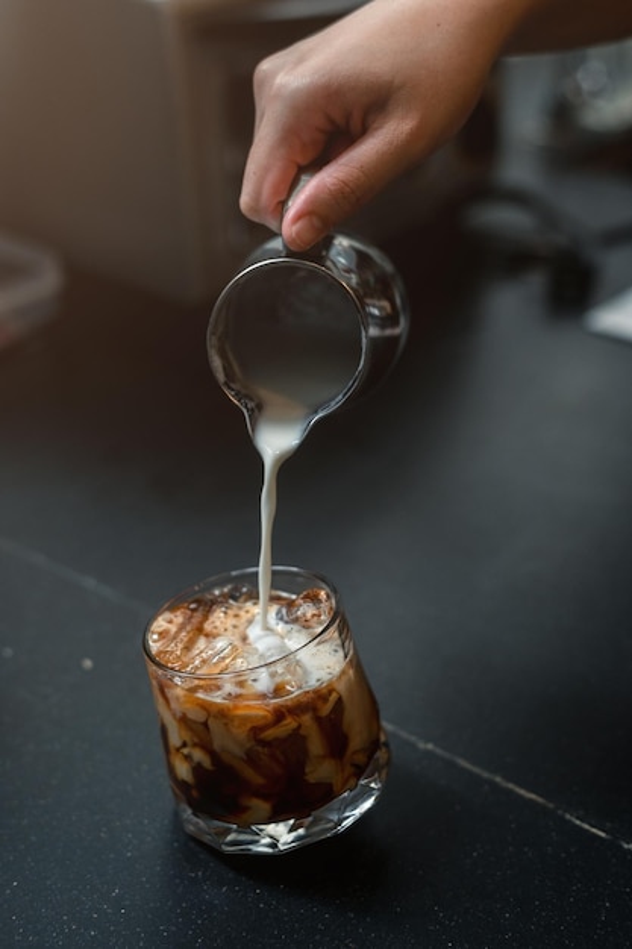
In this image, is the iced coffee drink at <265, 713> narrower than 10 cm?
Yes.
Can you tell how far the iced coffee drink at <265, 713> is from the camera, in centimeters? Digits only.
66.7
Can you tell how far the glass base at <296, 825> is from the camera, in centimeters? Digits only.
68.8
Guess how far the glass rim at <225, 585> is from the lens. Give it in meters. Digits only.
0.736
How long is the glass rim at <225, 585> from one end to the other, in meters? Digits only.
0.083
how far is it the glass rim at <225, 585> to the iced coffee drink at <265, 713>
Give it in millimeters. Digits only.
84
